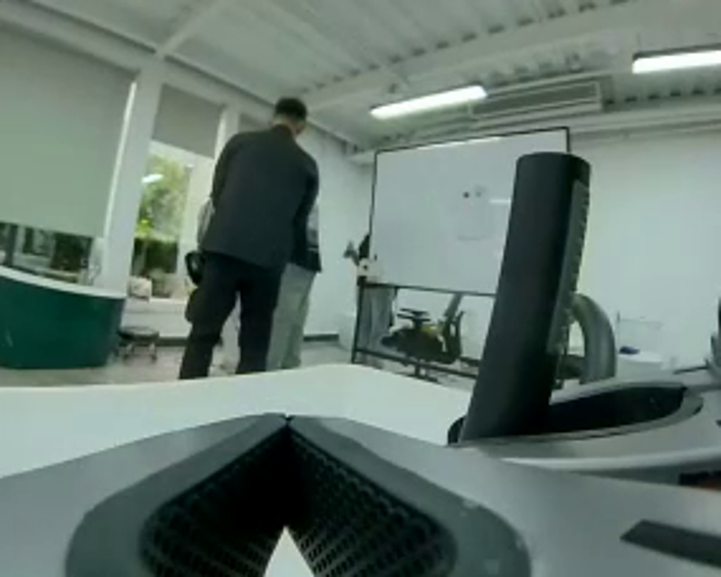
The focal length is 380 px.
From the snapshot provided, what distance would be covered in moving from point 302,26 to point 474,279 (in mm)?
2378

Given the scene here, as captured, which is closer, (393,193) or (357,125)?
(393,193)

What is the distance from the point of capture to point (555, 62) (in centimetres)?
289.7

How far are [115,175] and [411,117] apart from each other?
10.840 ft

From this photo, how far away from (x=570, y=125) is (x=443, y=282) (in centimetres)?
256.8

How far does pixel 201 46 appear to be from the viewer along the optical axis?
9.202ft

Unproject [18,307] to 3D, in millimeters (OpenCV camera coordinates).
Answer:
(-1912, 176, 1652)

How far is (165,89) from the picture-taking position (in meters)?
2.884

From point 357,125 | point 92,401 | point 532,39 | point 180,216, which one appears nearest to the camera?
point 92,401

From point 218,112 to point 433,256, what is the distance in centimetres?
271.3

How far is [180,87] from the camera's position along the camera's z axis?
2.972 metres

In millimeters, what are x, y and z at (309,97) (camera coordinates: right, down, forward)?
(-493, -2054, 3763)

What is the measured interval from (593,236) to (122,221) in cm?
448.5

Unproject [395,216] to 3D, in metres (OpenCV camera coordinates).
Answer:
(0.224, -0.439, 2.345)

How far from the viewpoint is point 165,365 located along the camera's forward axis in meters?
2.636

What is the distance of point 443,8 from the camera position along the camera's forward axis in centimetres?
239.1

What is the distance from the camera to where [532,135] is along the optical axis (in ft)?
6.232

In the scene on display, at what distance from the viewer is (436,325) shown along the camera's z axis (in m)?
2.800

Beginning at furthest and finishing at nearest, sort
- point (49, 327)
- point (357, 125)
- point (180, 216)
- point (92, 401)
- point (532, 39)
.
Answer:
point (357, 125) → point (180, 216) → point (532, 39) → point (49, 327) → point (92, 401)

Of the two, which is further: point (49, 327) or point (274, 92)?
point (274, 92)

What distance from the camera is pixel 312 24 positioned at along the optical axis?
2.602m

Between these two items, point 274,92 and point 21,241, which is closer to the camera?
point 21,241

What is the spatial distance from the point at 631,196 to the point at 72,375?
4929 mm
